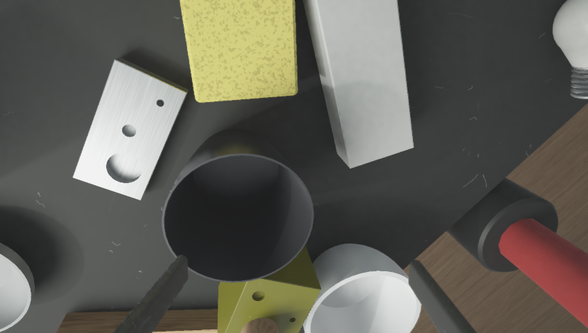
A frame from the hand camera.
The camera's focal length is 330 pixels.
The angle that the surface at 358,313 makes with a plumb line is 21°.
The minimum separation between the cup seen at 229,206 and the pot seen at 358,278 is 0.063 metres.
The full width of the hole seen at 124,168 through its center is 0.024 metres.
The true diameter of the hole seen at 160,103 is 0.005 metres.
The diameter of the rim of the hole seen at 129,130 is 0.009 metres.
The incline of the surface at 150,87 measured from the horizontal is 0°.
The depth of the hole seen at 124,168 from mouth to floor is 0.006 metres.
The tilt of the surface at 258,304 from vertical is 90°.
